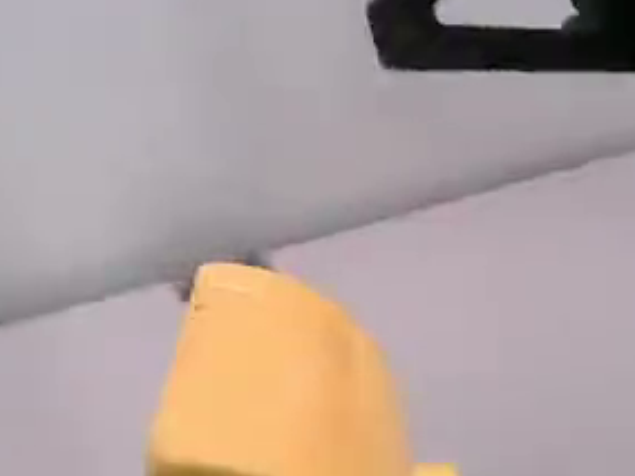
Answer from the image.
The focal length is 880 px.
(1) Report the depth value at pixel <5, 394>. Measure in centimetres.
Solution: approx. 48.1 centimetres
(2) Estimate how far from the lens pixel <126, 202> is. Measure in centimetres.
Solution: approx. 55.6 centimetres
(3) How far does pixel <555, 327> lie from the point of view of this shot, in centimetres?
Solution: approx. 54.9 centimetres
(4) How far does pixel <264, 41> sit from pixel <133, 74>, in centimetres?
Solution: approx. 8.5 centimetres
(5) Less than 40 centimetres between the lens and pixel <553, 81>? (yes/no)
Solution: no
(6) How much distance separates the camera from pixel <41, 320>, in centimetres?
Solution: approx. 53.6 centimetres
